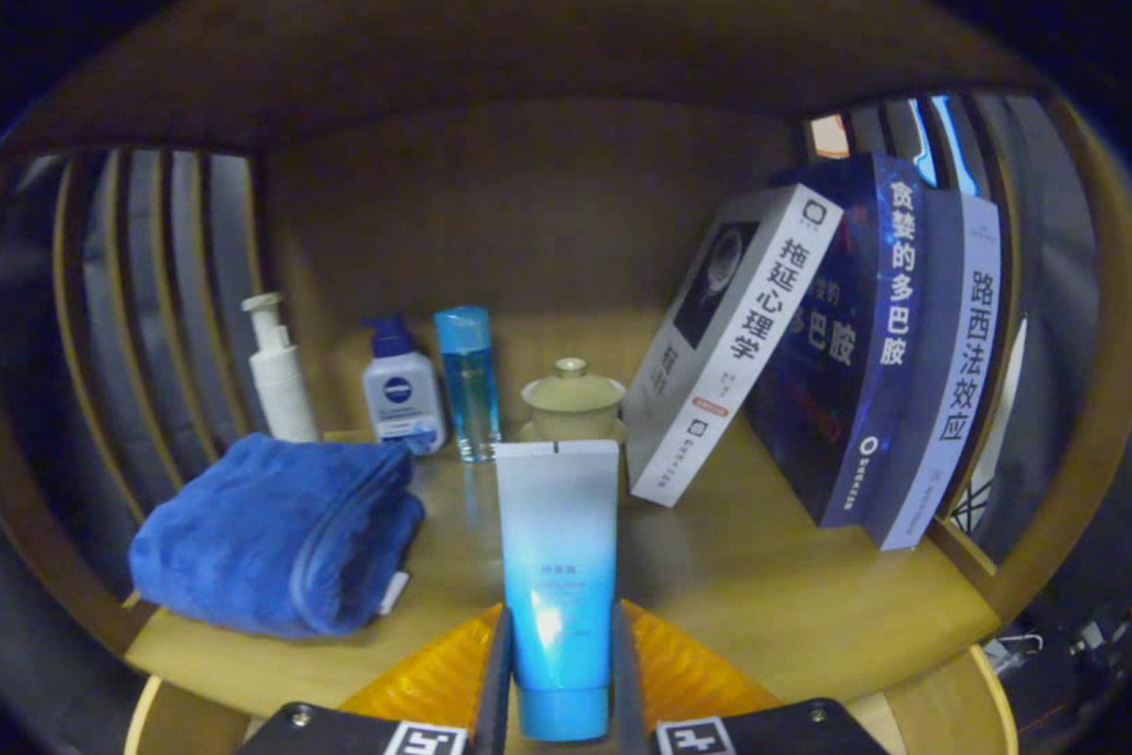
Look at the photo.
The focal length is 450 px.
Give me the direct distance from the lidded cup at (572, 402) to the wooden desk at (800, 599). Roughly is fine.
Answer:
22 cm.
How much is the width of the blue tube at (556, 573)? Roughly is fine.
Answer:
3 cm.
Check which of the lidded cup at (572, 402) and the wooden desk at (800, 599) is farther from the camera.
Answer:
The lidded cup.
Work out how far the blue tube at (556, 573) is from the camera's viewpoint. Roughly is fine.
Answer:
13 cm.
